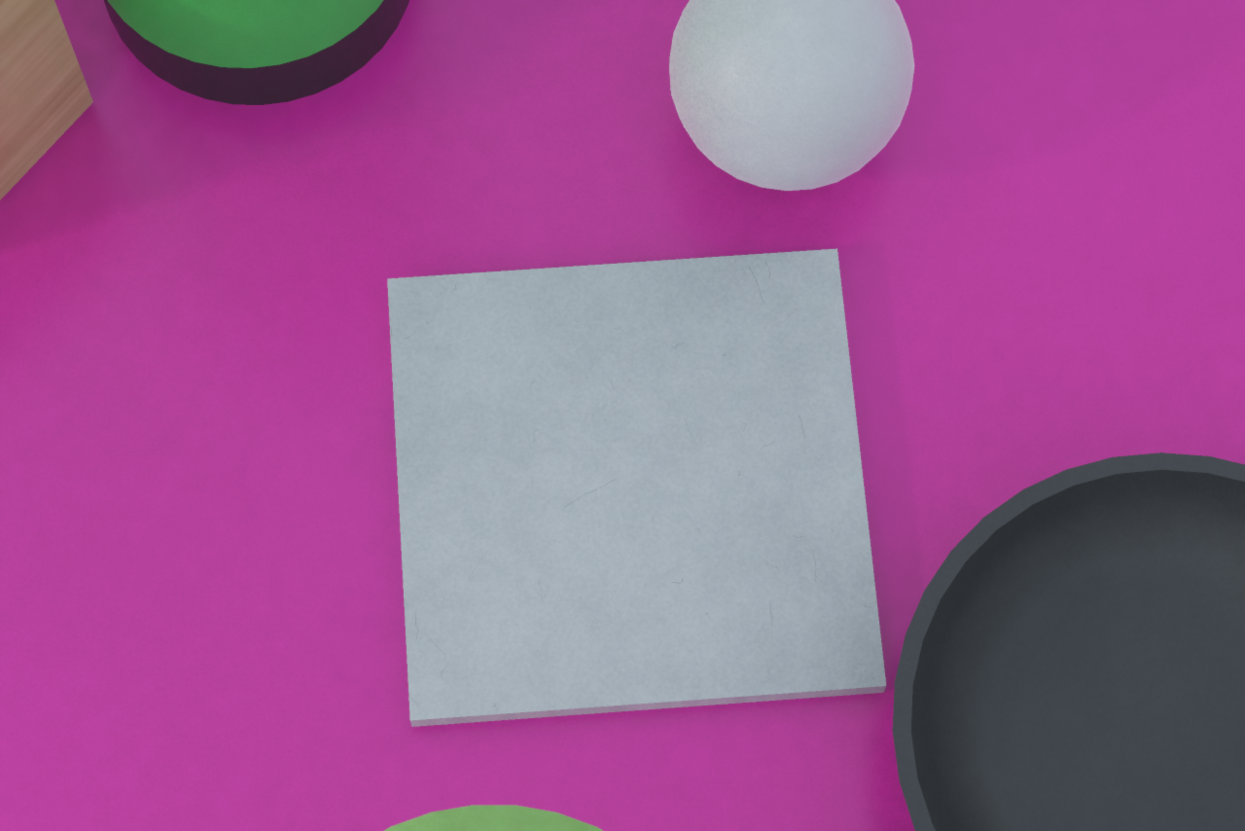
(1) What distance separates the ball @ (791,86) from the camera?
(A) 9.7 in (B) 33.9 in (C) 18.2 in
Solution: C
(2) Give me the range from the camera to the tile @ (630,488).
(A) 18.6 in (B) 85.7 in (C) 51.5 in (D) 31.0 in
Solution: A
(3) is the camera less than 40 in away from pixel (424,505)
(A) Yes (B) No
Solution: A
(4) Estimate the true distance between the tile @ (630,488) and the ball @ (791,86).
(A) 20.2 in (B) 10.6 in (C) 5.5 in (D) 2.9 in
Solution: D
